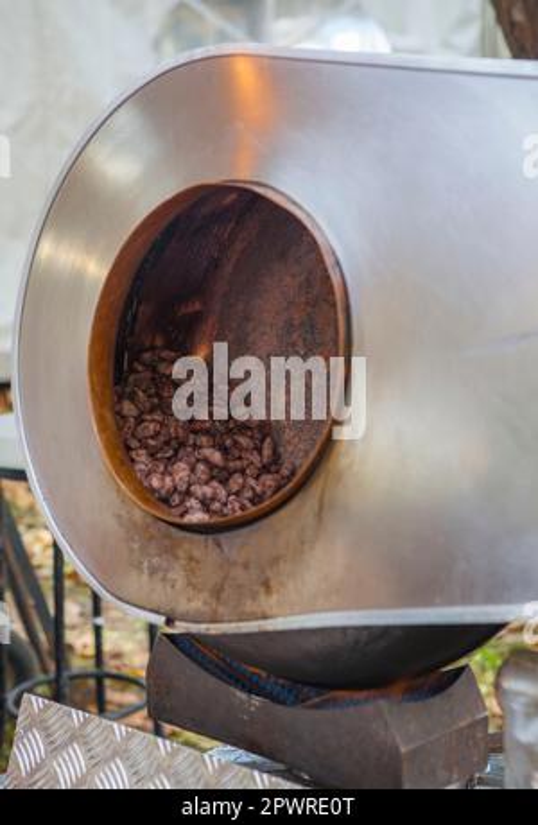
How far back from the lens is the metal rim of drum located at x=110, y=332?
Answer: Depth: 136.2 centimetres.
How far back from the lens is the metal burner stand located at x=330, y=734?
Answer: Depth: 128.2 centimetres.
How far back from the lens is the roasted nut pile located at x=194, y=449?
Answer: Depth: 141.3 centimetres.
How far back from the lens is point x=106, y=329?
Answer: Depth: 135.8 centimetres.
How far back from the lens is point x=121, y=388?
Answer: Depth: 141.0 centimetres.
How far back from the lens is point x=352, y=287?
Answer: Depth: 118.3 centimetres.
